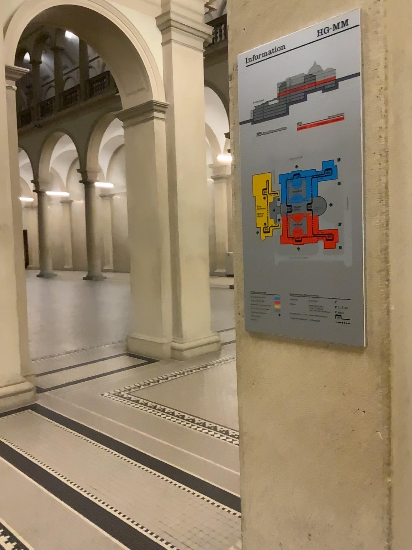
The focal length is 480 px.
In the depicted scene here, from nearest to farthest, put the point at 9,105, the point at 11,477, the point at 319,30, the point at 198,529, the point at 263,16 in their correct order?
the point at 319,30 < the point at 263,16 < the point at 198,529 < the point at 11,477 < the point at 9,105

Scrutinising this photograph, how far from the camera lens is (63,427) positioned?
3.88 meters

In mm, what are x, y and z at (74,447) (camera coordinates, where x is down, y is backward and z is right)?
(1255, -3507, -956)

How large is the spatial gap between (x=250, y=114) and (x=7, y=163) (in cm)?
354

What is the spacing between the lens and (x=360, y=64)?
1.26 meters

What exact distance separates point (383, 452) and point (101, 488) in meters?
2.10

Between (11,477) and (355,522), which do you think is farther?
(11,477)

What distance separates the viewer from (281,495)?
1.57m

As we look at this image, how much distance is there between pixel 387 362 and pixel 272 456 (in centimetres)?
53

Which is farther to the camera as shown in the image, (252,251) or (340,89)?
(252,251)

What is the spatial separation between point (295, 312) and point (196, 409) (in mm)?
2925

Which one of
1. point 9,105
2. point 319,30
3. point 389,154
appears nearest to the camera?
point 389,154

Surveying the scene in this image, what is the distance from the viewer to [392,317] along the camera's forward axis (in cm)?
128

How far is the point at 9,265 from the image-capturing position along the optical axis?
14.6 ft

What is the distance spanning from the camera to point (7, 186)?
14.5ft

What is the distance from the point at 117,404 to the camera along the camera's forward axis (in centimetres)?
433

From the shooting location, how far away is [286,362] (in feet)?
4.99

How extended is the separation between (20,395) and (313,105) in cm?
405

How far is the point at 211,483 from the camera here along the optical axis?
2.92 m

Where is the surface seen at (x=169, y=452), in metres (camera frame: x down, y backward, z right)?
(1.24, -3.37, -0.26)

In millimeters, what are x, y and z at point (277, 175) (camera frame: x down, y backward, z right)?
(-307, -1472, 219)

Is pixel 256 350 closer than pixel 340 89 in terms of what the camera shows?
No

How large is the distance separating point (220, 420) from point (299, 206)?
9.39 ft
